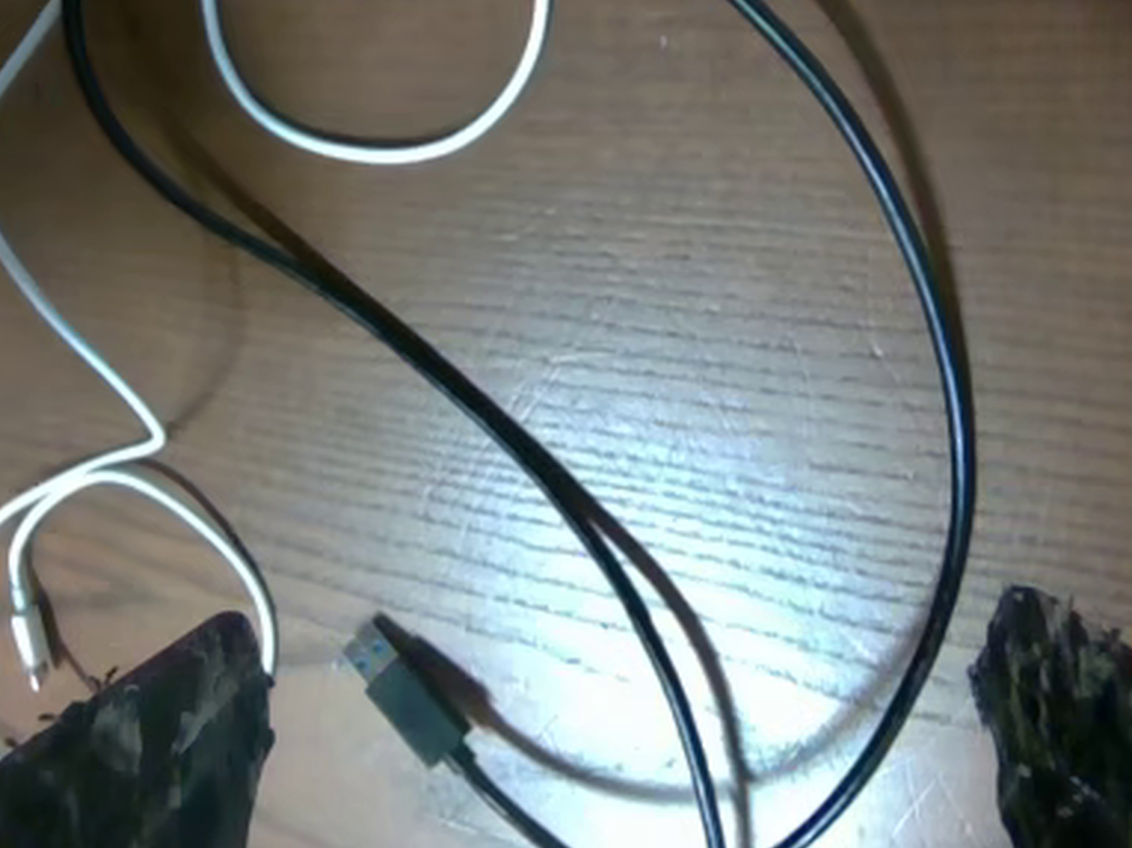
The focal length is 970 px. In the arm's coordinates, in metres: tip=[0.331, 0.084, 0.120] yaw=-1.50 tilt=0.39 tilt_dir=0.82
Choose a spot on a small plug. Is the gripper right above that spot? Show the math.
Small plug: at (434, 727)
Spot straight below the gripper: (756, 422)
Offset right in the picture ~ -0.082 m
Offset up in the picture ~ -0.087 m
Picture right, in the arm's axes = (cos(yaw), sin(yaw)) = (cos(-1.50), sin(-1.50)) = (0.071, -0.997)
Picture up, in the arm's axes = (-sin(yaw), cos(yaw)) = (0.997, 0.071)
Move = offset right * picture right + offset up * picture up = -0.082 * (0.071, -0.997) + (-0.087) * (0.997, 0.071) = (-0.093, 0.076) m
Goal = tip + move = (0.331, 0.084) + (-0.093, 0.076) = (0.238, 0.160) m
Distance to move = sqrt((-0.093)**2 + 0.076**2) = 0.120 m
Lined up (within 0.02 m)? 0.120 >= 0.02, so no
